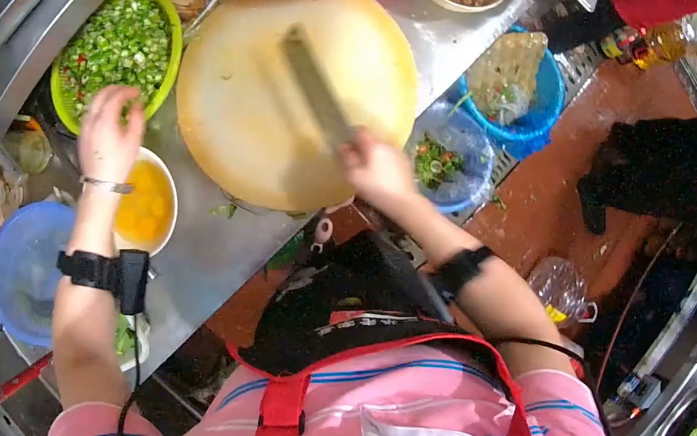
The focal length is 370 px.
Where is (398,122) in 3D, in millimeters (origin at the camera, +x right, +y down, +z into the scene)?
(71, -134, 514)

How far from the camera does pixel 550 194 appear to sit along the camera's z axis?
4.644 feet

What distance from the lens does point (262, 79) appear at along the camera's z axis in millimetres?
505

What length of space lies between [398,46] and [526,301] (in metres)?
0.394

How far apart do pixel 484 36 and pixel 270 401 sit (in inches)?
24.19

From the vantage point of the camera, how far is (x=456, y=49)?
21.76 inches

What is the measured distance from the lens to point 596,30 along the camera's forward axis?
48.76 inches

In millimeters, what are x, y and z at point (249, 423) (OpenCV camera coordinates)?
(-66, 140, 218)

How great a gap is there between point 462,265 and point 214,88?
422 mm

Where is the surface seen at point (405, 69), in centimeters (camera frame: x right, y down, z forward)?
(8.5, -21.8, 51.6)

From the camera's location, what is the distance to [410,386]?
0.828ft

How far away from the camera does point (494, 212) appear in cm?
138.3

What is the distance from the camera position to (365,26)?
49.9cm

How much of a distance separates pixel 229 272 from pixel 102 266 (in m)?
0.255

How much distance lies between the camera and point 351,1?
0.501m

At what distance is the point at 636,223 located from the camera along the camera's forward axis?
52.52 inches
